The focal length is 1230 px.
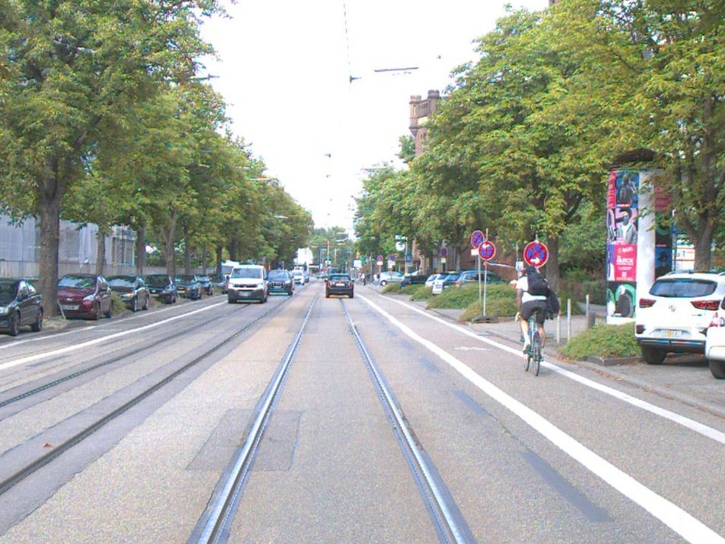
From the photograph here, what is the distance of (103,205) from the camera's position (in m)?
47.4

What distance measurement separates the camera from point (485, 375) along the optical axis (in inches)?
757

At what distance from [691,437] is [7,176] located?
27395mm

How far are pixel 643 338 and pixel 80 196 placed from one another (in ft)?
93.3

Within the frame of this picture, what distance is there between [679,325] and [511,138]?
21.8 metres

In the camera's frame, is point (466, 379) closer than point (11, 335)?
Yes

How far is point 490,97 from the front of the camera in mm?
44503

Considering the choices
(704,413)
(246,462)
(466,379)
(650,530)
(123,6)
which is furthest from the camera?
(123,6)

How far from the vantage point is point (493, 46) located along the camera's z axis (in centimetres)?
4627

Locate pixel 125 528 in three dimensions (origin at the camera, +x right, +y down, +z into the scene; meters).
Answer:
(-1.41, 1.44, 7.24)

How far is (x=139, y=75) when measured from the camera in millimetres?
34428

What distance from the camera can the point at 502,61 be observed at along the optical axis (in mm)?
43607

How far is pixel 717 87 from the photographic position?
23.9 metres

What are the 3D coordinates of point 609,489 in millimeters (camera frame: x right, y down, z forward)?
(1802, 1510, 8986)

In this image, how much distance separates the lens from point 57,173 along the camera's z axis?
37511mm

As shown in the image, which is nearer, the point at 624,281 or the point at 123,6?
the point at 624,281

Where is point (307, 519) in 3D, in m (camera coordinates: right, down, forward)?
(-0.34, 1.46, 7.58)

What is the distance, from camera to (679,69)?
25.6 metres

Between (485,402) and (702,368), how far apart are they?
7.47 meters

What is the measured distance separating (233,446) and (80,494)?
263 cm

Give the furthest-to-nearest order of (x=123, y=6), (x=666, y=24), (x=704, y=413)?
(x=123, y=6)
(x=666, y=24)
(x=704, y=413)

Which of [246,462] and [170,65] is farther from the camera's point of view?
[170,65]

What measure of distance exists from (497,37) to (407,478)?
37.5 m
